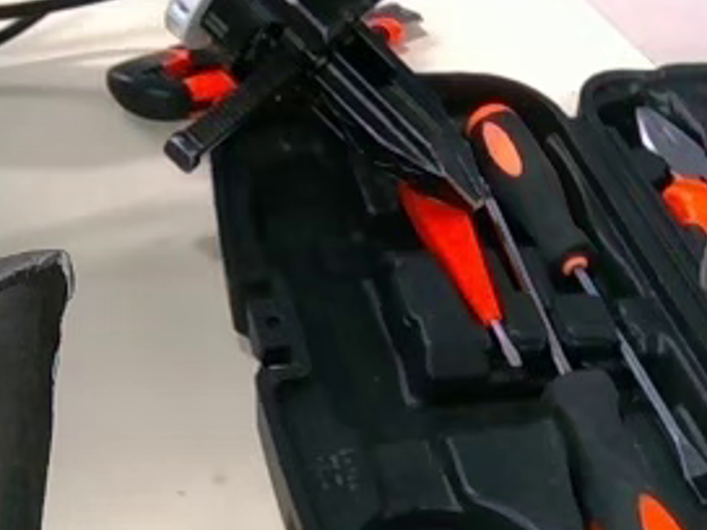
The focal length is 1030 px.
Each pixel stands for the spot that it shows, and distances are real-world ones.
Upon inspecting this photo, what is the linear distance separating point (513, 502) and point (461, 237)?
9.2 cm

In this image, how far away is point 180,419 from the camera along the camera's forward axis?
29.0 cm

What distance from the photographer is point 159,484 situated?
0.274m

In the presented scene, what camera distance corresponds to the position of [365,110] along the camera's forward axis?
326 mm

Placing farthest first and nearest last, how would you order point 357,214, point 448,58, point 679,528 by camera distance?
point 448,58 > point 357,214 > point 679,528

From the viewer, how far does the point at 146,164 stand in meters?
0.365

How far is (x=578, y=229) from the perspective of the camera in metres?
0.343

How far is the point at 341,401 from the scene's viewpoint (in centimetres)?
28.8

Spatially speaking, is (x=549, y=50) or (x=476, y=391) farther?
(x=549, y=50)

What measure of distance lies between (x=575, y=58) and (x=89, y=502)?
1.035 ft

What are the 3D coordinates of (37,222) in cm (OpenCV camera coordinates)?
(-10.4, -1.4, 33.6)

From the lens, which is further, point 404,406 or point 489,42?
point 489,42

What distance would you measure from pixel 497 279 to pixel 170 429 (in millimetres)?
111

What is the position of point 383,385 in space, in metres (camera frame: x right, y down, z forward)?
(0.009, 0.034, 0.294)

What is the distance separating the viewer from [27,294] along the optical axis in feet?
0.293

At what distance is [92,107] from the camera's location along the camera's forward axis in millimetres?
383

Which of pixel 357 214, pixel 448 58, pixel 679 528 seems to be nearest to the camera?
pixel 679 528

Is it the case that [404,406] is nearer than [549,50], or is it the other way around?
[404,406]

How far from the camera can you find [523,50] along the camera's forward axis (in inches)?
18.65

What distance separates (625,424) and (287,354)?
9.9 cm

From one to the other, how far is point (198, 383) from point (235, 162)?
0.083 m

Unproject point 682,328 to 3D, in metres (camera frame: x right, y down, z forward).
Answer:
(0.101, 0.019, 0.315)

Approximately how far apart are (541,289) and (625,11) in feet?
0.835
